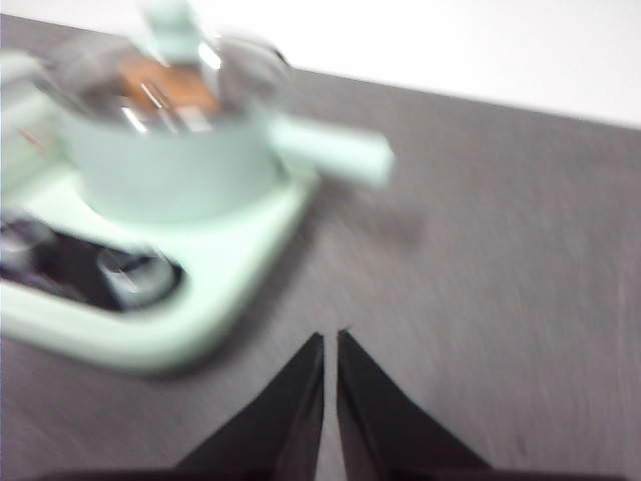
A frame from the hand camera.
What's the depth of point x=29, y=227 in this frame? Round it. Answer: Approximately 27 cm.
From the camera, how far is point x=327, y=91? Round it. Answer: The camera is 65 cm from point x=327, y=91.
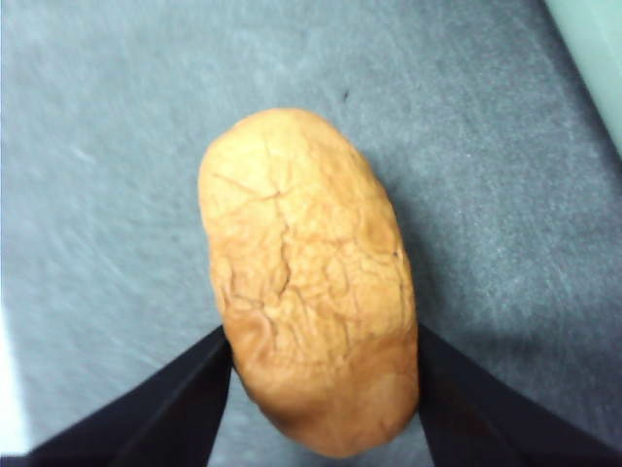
What's the depth of the potato located at x=306, y=282 in this frame? Round it. Answer: Approximately 10 cm.
From the camera, how far is point x=133, y=415? Round it. Answer: The camera is 8 cm from point x=133, y=415.
